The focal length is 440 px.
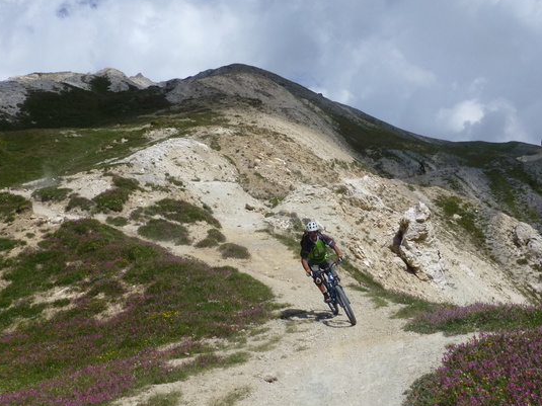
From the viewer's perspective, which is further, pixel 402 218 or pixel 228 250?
pixel 402 218

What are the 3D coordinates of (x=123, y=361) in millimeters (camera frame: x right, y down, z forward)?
(-5598, 5978, 17176)

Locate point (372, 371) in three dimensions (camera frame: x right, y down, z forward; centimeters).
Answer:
(294, 484, 1322)

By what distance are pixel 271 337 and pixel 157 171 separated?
30793 mm

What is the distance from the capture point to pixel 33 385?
16612 mm

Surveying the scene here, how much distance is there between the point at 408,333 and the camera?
624 inches

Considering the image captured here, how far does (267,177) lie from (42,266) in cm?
3089

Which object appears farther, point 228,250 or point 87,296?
point 228,250

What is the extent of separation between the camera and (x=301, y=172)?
194 feet

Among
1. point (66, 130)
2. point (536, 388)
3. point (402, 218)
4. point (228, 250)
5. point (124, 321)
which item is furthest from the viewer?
point (66, 130)

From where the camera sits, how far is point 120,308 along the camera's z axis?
75.6 feet

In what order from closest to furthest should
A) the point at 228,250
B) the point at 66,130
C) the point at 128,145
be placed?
the point at 228,250, the point at 128,145, the point at 66,130

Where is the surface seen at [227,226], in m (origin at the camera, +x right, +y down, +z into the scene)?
(-3.80, 1.97, 38.69)

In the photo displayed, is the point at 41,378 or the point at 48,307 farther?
the point at 48,307

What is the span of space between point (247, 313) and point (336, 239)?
1562 centimetres

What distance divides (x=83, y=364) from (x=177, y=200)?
22.5 meters

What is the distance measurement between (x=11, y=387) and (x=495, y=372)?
16.5 metres

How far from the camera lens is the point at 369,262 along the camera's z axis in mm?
35393

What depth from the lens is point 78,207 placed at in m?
36.7

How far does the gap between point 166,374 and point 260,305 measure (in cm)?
823

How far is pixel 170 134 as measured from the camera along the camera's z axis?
6438cm

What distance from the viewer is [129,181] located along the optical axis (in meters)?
40.8

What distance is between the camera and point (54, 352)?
20102mm
